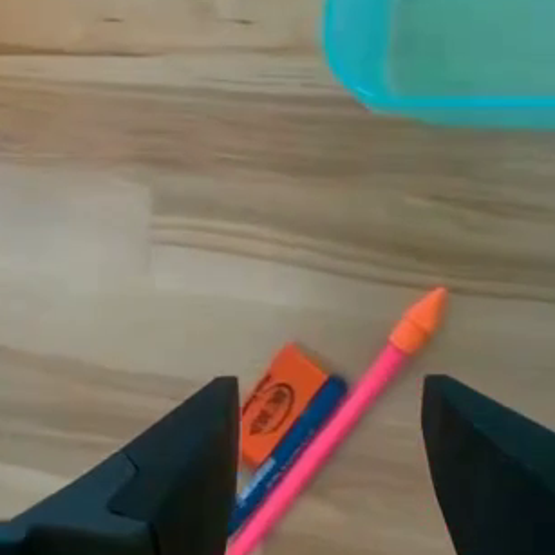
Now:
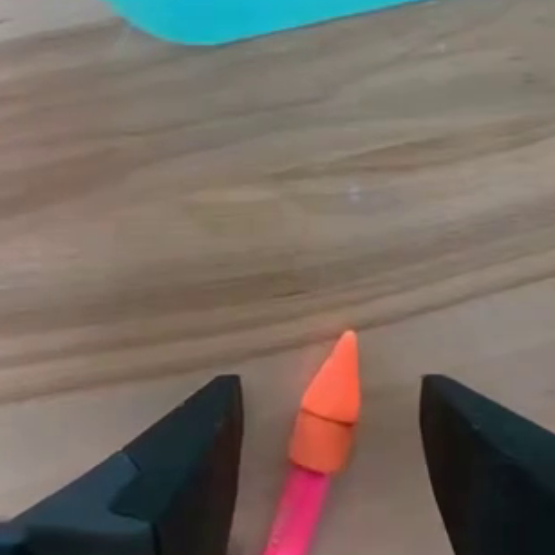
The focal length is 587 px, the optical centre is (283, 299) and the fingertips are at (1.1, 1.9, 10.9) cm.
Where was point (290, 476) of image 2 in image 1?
[385, 348]
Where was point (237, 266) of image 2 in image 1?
[400, 236]
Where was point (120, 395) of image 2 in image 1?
[325, 278]
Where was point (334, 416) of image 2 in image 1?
[420, 326]
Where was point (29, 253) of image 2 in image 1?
[311, 197]
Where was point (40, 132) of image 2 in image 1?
[333, 142]
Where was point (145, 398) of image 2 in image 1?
[335, 284]
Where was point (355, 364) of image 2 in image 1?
[439, 305]
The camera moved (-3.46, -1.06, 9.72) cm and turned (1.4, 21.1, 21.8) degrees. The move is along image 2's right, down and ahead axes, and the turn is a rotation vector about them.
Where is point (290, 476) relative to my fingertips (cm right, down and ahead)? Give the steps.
Match in image 1: (385, 348)
Lens distortion: small
Without the rotation = (385, 348) rotated by (-1.4, -21.1, -21.8) degrees = (185, 362)
Shift in y = 362 - 476 = -114 px
Pixels from centre = 362 - 299 = 63 px
Depth = (focal length × move down - pixels from centre × move ahead) / shift = (587 × (-1.06) - 63 × 9.72) / (-114) = (-622.22 - 612.36) / (-114) = -1234.58 / (-114) = 10.8 cm
Right of the camera = (x - centre x) × depth / focal length = (290 - 283) × 10.8 / 587 = 0.1 cm
Down from the camera = (y - centre y) × depth / focal length = (476 - 299) × 10.8 / 587 = 3.3 cm
Offset = (right, down, depth) - fingertips = (0.1, 3.3, 10.8) - (1.1, 1.9, 10.9) = (-1.0, 1.4, -0.1) cm
Between the fingers? maybe
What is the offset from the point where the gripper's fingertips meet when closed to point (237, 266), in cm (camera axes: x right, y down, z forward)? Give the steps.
Match in image 1: (400, 236)
Lens distortion: small
Without the rotation = (400, 236) rotated by (-1.4, -21.1, -21.8) degrees = (157, 252)
Shift in x = 157 - 237 = -80 px
Pixels from centre = 157 - 283 = -126 px
Depth = (focal length × move right - pixels from centre × move ahead) / shift = (587 × (-3.46) - (-126) × 9.72) / (-80) = (-2031.02 - (-1224.72)) / (-80) = -806.3 / (-80) = 10.1 cm
Right of the camera = (x - centre x) × depth / focal length = (237 - 283) × 10.1 / 587 = -0.8 cm
Down from the camera = (y - centre y) × depth / focal length = (266 - 299) × 10.1 / 587 = -0.6 cm
Offset = (right, down, depth) - fingertips = (-0.8, -0.6, 10.1) - (1.1, 1.9, 10.9) = (-1.9, -2.5, -0.8) cm
Between the fingers? no
